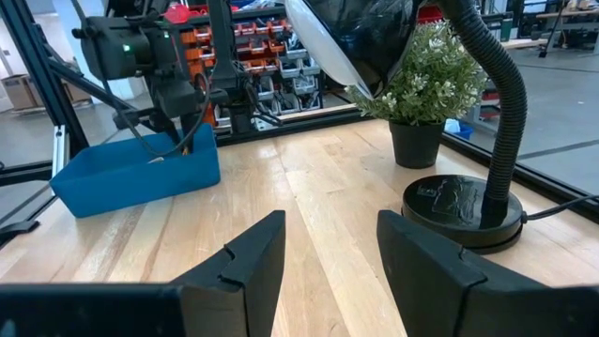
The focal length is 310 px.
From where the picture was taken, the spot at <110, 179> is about 18.1 in away.
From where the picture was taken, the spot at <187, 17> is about 91.0 in away.
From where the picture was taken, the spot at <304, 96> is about 90.4 in away.
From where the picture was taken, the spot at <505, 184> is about 12.2 in away.
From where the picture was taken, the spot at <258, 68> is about 85.8 in away.
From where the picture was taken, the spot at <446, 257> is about 2.7 in away.
